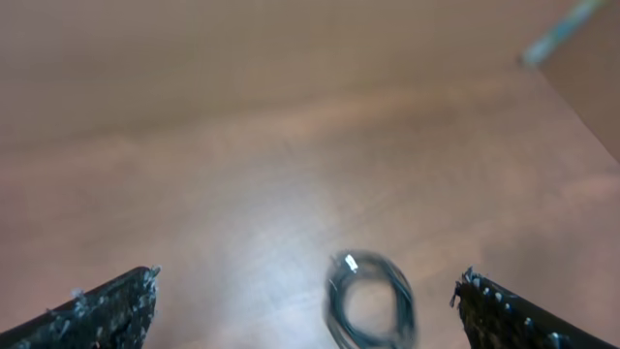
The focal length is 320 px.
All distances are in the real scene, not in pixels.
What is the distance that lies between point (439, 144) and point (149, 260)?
636 mm

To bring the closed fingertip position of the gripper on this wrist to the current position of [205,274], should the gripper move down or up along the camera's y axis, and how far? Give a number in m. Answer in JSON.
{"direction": "down", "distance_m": 0.127}

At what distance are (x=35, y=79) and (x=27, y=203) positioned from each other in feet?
0.701

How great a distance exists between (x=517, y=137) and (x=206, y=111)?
74.9 cm

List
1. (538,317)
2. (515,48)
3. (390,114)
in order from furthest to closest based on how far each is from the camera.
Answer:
(515,48) > (390,114) > (538,317)

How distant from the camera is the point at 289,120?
684mm

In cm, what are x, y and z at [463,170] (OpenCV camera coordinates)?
(34.4, -1.1, 70.9)

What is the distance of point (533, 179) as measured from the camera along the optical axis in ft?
2.406

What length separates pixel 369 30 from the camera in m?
0.577

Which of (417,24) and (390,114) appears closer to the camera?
(417,24)

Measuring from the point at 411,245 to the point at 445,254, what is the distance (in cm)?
6.9

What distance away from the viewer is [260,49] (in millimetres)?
524

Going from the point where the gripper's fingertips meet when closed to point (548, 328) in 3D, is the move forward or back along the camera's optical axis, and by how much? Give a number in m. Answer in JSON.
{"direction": "back", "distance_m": 0.033}

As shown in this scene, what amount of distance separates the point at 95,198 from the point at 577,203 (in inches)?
39.66

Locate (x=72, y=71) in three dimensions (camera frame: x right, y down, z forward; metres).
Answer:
(-0.332, -0.144, 0.432)

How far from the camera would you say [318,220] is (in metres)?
0.586

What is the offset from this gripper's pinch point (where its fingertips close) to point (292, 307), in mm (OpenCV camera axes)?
(-30, 180, 410)

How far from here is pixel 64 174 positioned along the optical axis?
53.9 centimetres

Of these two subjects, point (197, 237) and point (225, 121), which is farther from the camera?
point (225, 121)

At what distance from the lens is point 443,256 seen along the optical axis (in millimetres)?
598

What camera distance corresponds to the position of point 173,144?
0.605 metres

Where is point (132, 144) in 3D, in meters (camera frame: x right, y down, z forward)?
(-0.336, -0.056, 0.587)

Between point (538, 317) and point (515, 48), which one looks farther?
point (515, 48)

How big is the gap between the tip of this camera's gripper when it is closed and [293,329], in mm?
448

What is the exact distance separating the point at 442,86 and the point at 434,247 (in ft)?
1.478

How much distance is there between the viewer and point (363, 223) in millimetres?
600

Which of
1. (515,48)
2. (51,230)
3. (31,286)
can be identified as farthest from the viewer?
(515,48)
